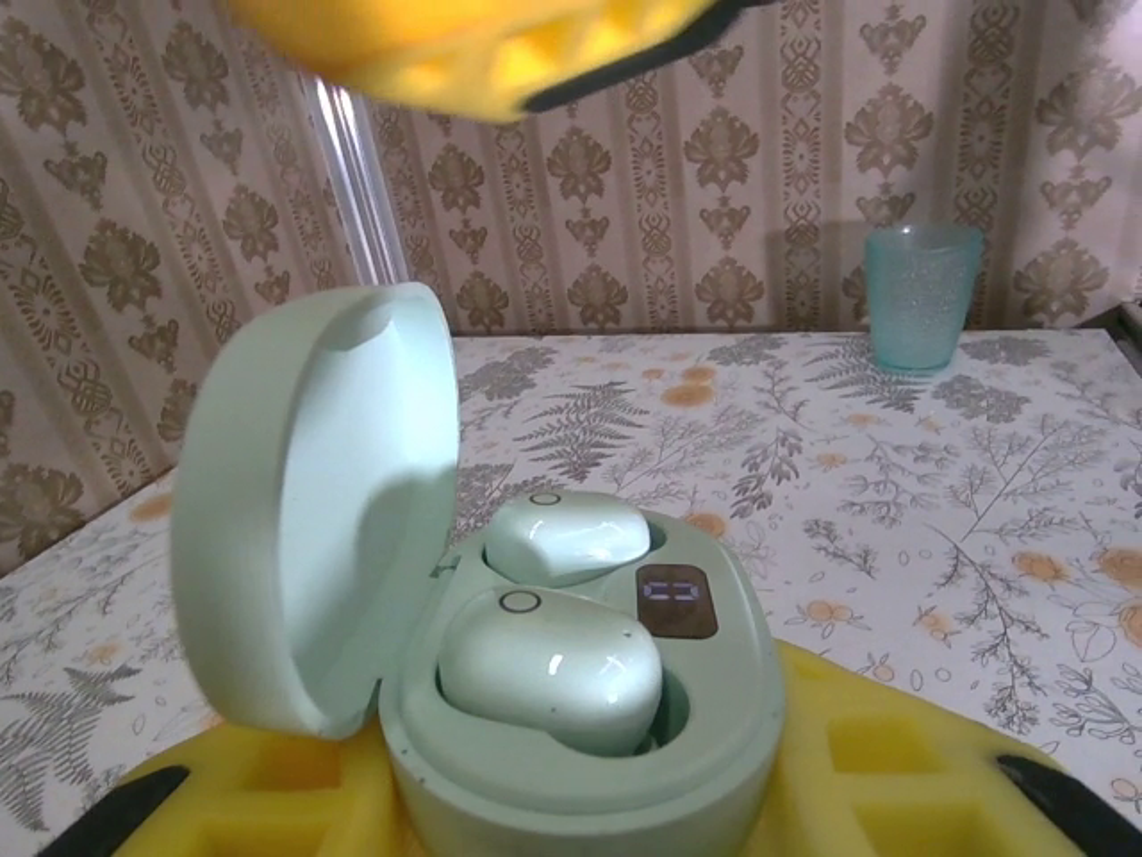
The white earbud at (x=554, y=661) — how long is it, in metres?
0.021m

how far is the white earbud at (x=554, y=661) from the charging case at (x=318, y=579) in real life
[metres]
0.025m

